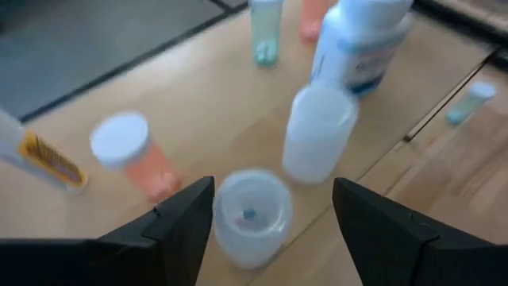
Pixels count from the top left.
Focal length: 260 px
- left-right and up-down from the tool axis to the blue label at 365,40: Right: 5.5 cm, then up: 6.2 cm
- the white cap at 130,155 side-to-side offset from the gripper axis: Left: 6.6 cm
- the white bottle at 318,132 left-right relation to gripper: Right
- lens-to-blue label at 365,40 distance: 15.2 cm
